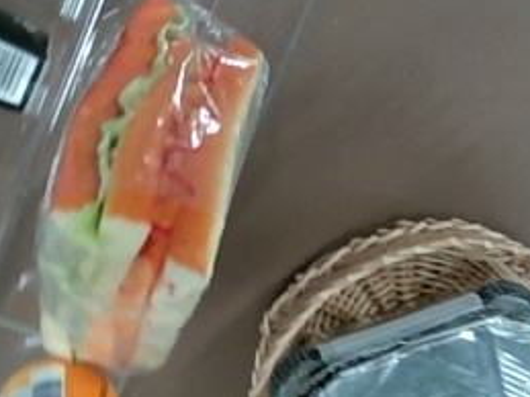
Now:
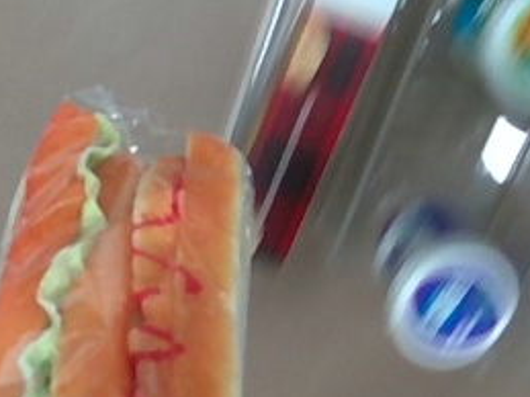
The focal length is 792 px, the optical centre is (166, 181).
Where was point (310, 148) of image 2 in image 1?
out of view
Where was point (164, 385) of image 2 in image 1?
moved
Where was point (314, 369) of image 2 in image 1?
out of view
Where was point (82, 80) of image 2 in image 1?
out of view
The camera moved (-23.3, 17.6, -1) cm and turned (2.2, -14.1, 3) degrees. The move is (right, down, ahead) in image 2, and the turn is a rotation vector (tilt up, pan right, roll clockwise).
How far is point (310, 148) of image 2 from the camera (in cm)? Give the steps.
Match in image 1: out of view, so can't triangulate
Depth ≈ 42.7 cm
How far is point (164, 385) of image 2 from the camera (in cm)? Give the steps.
Match in image 1: it moved, so can't triangulate
Depth ≈ 13.5 cm
